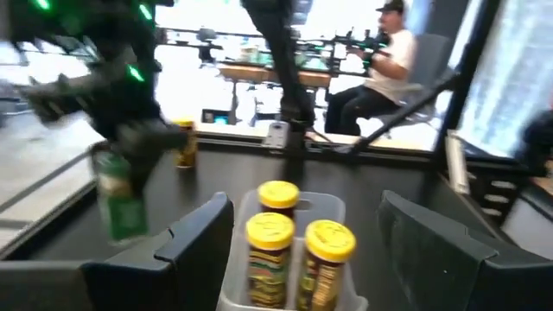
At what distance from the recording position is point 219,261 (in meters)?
0.086

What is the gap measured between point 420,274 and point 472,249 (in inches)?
0.83

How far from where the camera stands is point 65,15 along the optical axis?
0.702ft

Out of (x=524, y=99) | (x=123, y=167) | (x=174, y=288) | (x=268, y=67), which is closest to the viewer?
(x=174, y=288)

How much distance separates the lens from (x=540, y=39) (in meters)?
2.335

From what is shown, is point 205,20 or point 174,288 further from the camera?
point 205,20

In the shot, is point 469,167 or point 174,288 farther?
point 469,167

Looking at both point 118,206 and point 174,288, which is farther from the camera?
point 118,206

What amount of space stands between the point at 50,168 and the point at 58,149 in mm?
401

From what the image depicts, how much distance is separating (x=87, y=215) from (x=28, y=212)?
71.78 inches

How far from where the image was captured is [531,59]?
2.394 m

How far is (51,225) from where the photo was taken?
419 millimetres

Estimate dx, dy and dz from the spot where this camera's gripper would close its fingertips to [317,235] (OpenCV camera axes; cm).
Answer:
(2.9, 5.9, 17.5)

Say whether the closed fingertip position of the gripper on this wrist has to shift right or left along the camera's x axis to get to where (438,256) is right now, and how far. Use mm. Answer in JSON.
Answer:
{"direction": "right", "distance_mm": 31}

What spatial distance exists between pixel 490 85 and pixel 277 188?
3.217 meters

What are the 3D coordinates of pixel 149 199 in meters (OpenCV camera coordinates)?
(-0.241, 0.075, 0.517)

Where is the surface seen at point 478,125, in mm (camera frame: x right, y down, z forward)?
(2043, -336, 2840)

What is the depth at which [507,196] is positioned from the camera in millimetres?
736

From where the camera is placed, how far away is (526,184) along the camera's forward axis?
2.361 feet

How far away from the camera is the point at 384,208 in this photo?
10.0 cm

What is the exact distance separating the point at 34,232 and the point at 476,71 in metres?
0.858

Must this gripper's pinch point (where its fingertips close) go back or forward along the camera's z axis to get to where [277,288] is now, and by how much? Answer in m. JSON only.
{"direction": "forward", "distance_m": 0.197}

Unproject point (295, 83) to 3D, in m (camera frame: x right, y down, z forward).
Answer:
(0.034, -0.161, 0.600)

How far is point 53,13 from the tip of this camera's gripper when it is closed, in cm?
24.1

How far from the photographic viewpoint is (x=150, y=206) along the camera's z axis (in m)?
0.498

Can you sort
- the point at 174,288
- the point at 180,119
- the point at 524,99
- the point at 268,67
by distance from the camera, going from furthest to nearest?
the point at 524,99, the point at 268,67, the point at 180,119, the point at 174,288

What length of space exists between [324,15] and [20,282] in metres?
2.789
